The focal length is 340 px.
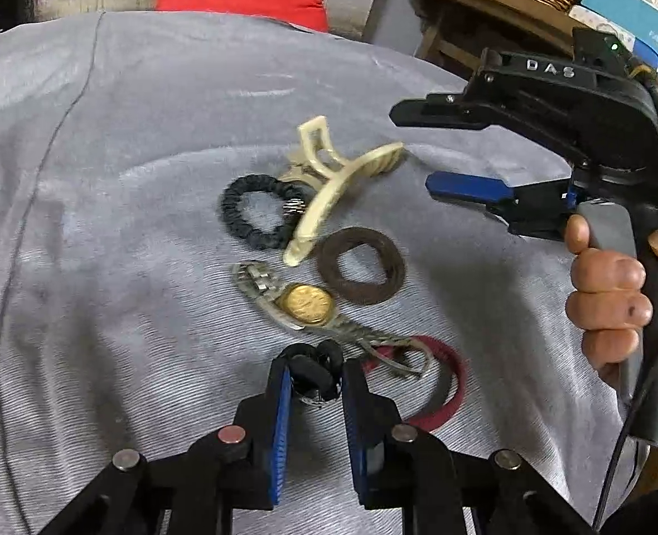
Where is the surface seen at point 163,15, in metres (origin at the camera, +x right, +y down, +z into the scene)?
(-0.286, -0.457, 0.438)

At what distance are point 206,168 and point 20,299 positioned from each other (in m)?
0.15

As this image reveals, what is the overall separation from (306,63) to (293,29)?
249 mm

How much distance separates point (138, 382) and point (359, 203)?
0.560 feet

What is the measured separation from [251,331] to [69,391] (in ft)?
0.30

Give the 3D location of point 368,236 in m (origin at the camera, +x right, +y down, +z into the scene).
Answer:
(0.022, -0.017, 0.190)

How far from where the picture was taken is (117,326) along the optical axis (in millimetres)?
139

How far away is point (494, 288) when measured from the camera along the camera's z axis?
206mm

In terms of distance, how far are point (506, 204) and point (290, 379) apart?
173 millimetres

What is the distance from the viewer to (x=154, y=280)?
0.522 ft

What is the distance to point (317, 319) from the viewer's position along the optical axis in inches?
6.29

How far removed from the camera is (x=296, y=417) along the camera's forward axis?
0.434ft

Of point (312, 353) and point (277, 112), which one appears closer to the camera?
point (312, 353)

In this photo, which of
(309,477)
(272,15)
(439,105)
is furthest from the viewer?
(272,15)

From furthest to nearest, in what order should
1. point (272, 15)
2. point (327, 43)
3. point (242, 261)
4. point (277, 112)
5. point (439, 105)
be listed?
point (272, 15)
point (327, 43)
point (277, 112)
point (242, 261)
point (439, 105)

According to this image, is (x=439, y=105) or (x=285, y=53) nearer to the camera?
(x=439, y=105)

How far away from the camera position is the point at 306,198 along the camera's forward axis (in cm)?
21.2

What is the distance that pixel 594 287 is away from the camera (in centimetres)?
11.6

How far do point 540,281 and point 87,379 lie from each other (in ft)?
0.93

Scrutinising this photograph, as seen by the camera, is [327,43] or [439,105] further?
[327,43]

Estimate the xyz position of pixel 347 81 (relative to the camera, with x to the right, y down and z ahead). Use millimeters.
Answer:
(26, -237, 392)

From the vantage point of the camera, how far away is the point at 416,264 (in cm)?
20.3

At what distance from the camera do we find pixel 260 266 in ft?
0.57
